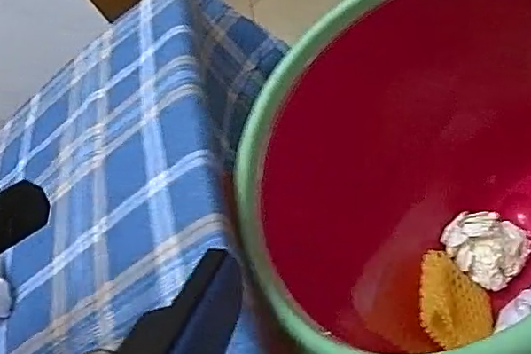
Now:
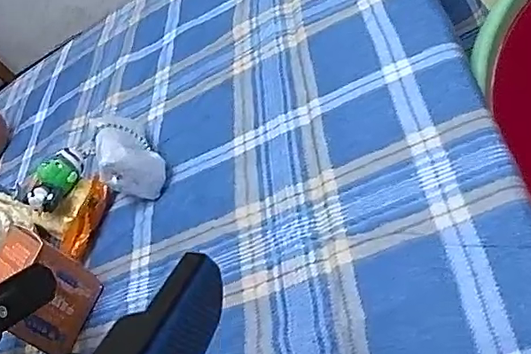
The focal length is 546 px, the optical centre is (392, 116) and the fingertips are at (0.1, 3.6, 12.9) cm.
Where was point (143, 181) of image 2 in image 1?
out of view
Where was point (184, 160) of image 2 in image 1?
[24, 280]
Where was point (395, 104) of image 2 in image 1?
[152, 216]
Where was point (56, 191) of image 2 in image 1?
out of view
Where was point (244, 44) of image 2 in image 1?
[66, 168]
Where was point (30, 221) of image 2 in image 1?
out of view
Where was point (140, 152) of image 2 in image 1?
out of view
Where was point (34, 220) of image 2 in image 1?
out of view
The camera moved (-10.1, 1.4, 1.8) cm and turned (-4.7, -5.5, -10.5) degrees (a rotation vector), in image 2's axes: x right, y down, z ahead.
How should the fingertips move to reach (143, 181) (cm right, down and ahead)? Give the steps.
Match in image 1: out of view, so can't triangulate
Depth by eye ≈ 26.0 cm
Right of the camera ≈ -12.9 cm
Down from the camera ≈ 3.4 cm
Offset = (right, down, depth) - fingertips = (-12.9, 3.4, 26.0) - (0.1, 3.6, 12.9) = (-13.0, -0.2, 13.1) cm
Is that point where the fingertips would close? no
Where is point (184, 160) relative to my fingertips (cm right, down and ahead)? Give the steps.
Match in image 1: (24, 280)
Lens distortion: too large to triangulate
Depth by eye ≈ 28.1 cm
Right of the camera ≈ -11.3 cm
Down from the camera ≈ 2.4 cm
Offset = (right, down, depth) - fingertips = (-11.3, 2.4, 28.1) - (0.1, 3.6, 12.9) = (-11.4, -1.2, 15.2) cm
Is that point where the fingertips would close? no
